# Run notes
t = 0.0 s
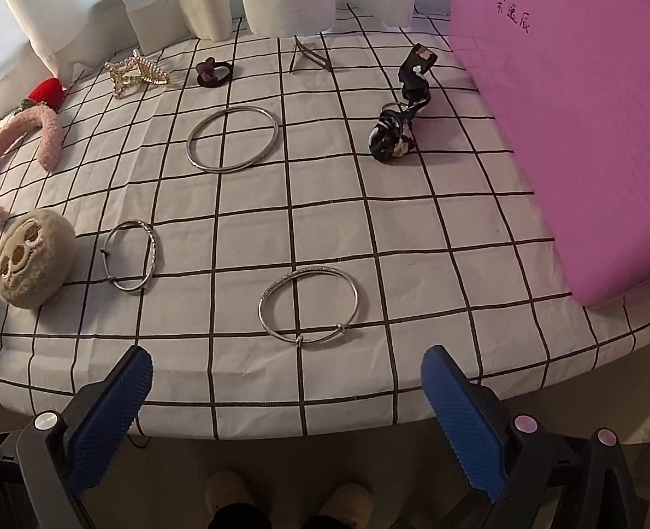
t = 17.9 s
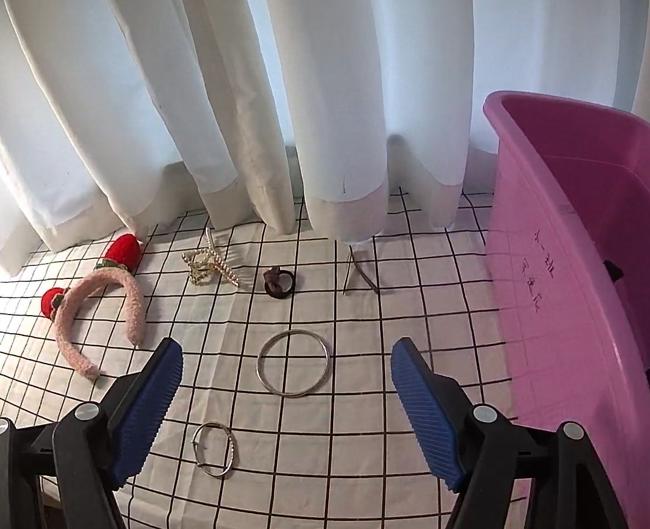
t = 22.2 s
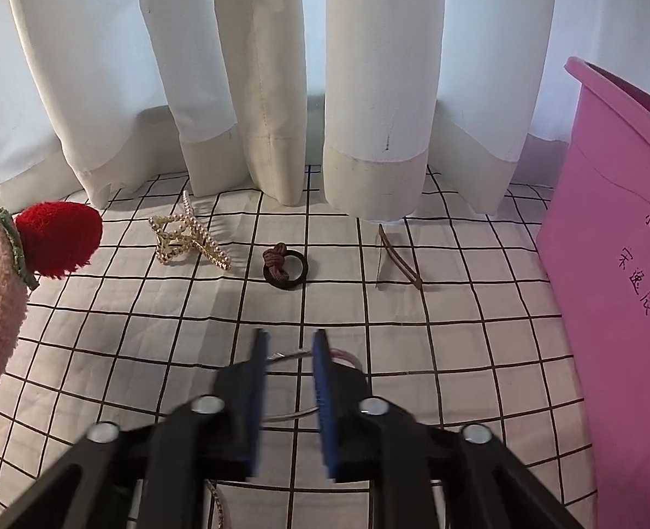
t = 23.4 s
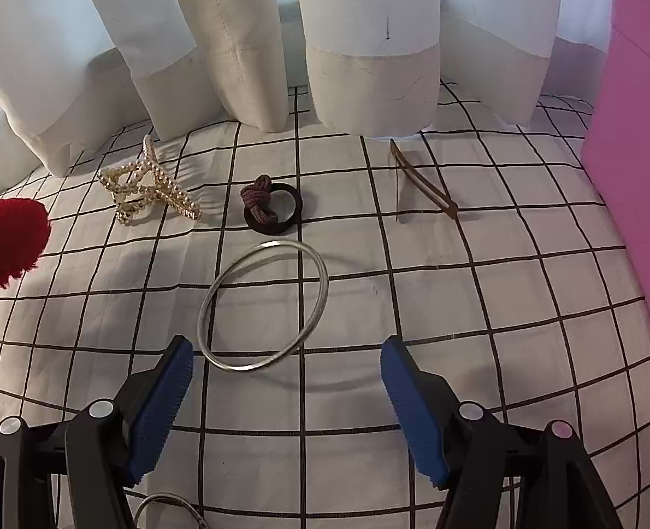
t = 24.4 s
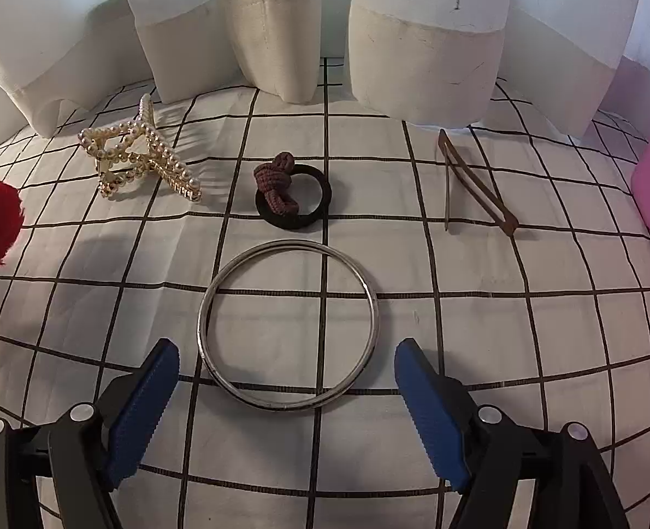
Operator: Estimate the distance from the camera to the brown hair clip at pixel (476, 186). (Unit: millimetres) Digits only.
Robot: 164
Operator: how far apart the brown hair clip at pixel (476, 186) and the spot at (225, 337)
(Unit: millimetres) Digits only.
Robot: 144
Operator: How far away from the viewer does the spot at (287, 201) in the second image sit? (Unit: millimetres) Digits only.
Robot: 401
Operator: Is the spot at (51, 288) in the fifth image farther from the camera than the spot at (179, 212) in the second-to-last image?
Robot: no
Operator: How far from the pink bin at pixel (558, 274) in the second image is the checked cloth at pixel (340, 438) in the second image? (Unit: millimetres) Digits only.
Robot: 216
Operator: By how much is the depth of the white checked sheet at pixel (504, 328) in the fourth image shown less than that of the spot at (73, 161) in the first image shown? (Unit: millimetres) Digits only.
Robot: 84
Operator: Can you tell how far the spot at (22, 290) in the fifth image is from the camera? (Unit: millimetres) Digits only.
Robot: 134
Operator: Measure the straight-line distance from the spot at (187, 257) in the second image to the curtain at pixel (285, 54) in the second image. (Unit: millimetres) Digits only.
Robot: 250
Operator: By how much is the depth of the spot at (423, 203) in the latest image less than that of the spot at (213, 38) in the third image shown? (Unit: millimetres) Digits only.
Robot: 60
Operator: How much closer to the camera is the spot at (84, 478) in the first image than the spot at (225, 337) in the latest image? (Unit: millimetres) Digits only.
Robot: 73
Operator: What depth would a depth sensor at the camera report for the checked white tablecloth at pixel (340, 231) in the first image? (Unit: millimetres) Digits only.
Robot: 198
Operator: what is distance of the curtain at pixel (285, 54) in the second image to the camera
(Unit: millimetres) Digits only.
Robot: 249
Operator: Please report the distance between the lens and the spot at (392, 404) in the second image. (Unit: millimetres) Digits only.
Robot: 280
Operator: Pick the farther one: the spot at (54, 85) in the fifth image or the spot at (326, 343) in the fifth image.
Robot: spot at (54, 85) in the fifth image
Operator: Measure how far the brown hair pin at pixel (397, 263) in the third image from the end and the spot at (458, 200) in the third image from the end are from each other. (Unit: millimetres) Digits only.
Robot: 116
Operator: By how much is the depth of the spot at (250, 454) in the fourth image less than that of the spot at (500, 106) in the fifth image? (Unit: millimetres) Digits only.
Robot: 73
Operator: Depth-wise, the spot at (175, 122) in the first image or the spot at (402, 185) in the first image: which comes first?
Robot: spot at (402, 185) in the first image
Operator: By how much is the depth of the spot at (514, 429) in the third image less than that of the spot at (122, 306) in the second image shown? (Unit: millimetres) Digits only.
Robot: 201
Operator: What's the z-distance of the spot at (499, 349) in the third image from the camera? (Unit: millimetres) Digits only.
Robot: 226
